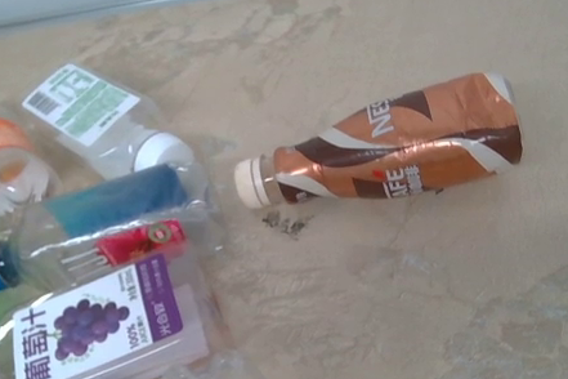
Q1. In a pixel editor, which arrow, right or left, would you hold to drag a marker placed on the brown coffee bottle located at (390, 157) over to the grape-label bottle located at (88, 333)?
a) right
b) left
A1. b

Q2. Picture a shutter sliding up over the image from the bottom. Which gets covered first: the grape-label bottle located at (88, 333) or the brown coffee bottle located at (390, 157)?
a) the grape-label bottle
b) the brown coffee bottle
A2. a

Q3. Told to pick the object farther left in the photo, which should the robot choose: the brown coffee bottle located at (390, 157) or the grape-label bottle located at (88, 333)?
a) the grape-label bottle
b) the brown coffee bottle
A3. a

